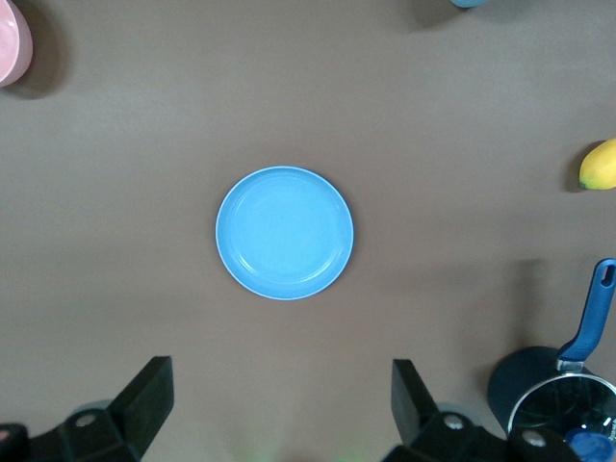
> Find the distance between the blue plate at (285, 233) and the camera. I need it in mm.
557 millimeters or so.
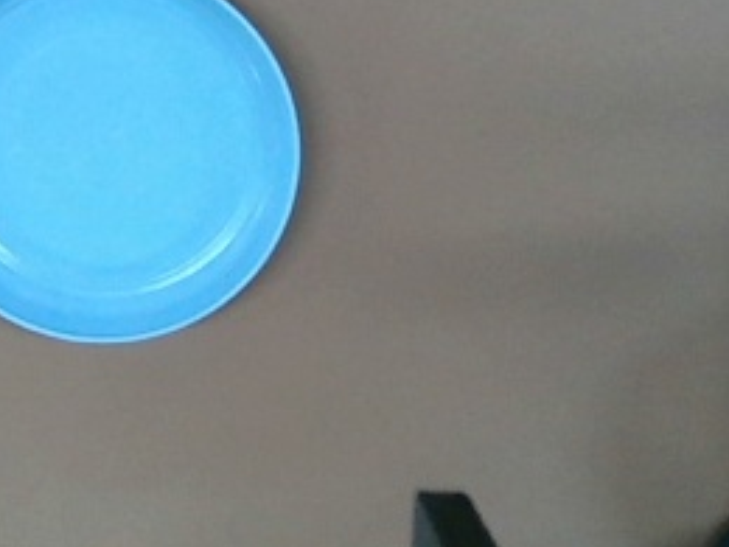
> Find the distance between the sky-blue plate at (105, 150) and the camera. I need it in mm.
542 millimeters or so.
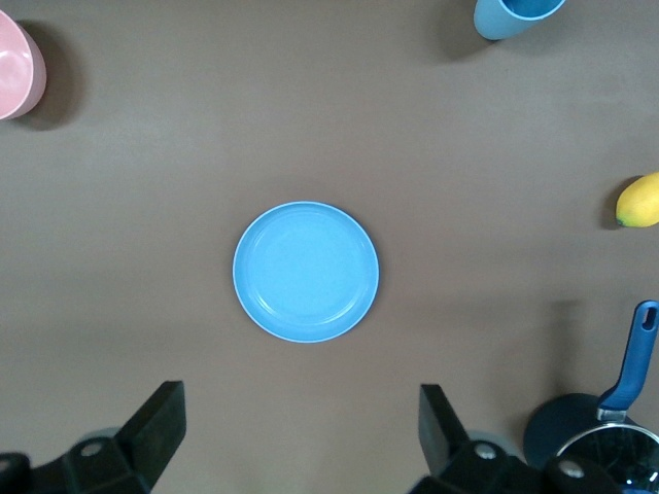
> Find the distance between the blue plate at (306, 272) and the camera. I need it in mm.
562 millimeters or so.
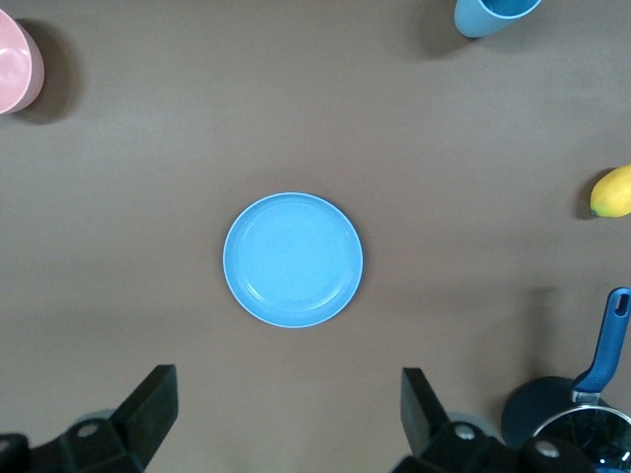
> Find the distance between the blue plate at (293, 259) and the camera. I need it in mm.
562 millimeters or so.
